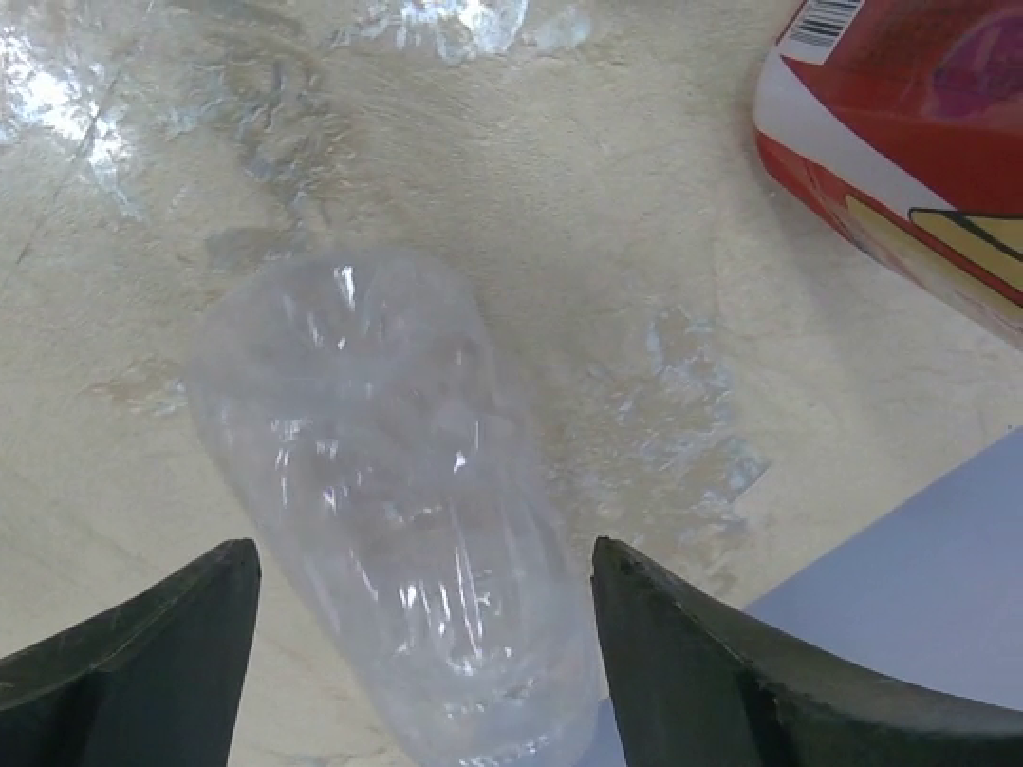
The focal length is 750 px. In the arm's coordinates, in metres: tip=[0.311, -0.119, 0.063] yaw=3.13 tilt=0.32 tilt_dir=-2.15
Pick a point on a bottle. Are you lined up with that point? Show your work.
Bottle: at (359, 409)
Where the gripper would land: (388, 418)
Offset right in the image ≈ -0.007 m
Offset up in the image ≈ 0.004 m
Image right, in the arm's axes = (cos(yaw), sin(yaw)) = (cos(3.13), sin(3.13)) = (-1.000, 0.012)
Image up, in the arm's axes = (-sin(yaw), cos(yaw)) = (-0.012, -1.000)
Move = offset right × image right + offset up × image up = -0.007 × (-1.000, 0.012) + 0.004 × (-0.012, -1.000) = (0.007, -0.004) m
New position = tip + move = (0.311, -0.119) + (0.007, -0.004) = (0.318, -0.123) m
Length of the move = √(0.007² + (-0.004)²) = 0.008 m
Lined up (within 0.02 m)? 0.008 < 0.02, so yes
